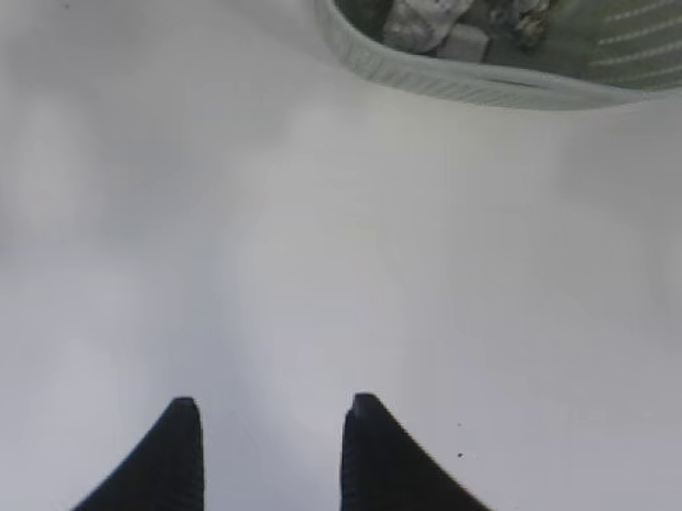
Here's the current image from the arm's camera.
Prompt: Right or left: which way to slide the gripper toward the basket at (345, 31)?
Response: right

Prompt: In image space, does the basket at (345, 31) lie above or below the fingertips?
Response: above

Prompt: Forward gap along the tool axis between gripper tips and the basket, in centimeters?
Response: 12.4 centimeters

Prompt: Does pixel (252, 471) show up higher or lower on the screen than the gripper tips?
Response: lower

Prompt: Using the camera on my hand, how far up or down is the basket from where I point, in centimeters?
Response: up by 6.3 centimeters

